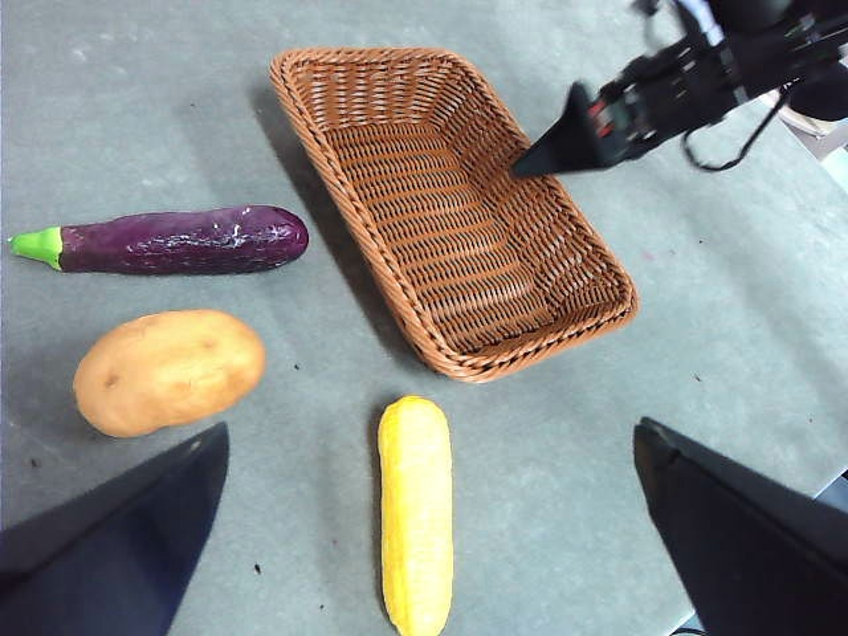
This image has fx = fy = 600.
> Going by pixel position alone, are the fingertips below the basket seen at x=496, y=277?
yes
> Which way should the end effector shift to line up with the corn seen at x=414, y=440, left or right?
left
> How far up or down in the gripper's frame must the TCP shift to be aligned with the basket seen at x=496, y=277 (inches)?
down by 2.7 in
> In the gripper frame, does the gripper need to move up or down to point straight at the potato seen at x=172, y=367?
down
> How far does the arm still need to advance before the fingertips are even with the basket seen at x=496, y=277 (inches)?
14.1 in
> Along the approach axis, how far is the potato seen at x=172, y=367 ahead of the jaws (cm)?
16.1 cm
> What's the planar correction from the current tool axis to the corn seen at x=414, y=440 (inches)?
left by 0.5 in, then down by 4.6 in
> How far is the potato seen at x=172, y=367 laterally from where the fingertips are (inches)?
left by 5.2 in
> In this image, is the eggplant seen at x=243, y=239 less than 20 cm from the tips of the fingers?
no
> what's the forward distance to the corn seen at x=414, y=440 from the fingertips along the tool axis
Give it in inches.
7.4 in
